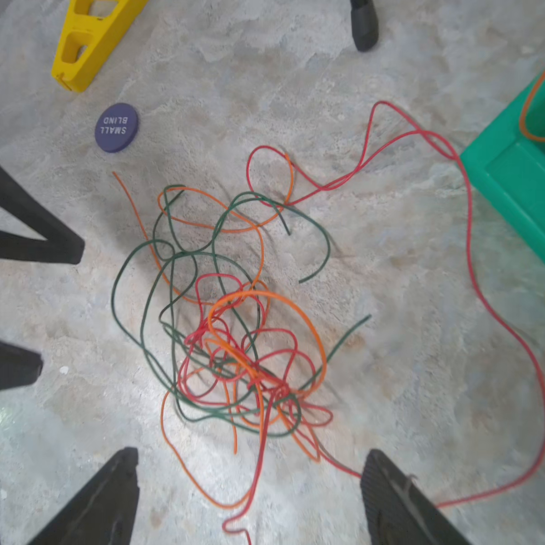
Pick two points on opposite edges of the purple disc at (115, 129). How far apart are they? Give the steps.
Physical span ≈ 5.1 cm
Edge pixels: (102, 149), (131, 105)
Span in the image = √((131 − 102)² + (149 − 105)²) = 53 px
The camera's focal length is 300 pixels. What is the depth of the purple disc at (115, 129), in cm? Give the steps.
Depth = focal length × physical span / span in the image = 300 × 5.1 / 53 = 28.9 cm
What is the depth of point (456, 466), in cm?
18.1
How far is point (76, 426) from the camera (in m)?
0.260
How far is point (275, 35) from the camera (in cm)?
27.4
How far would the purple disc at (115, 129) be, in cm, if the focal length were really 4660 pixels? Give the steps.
Depth = focal length × physical span / span in the image = 4660 × 5.1 / 53 = 448.4 cm
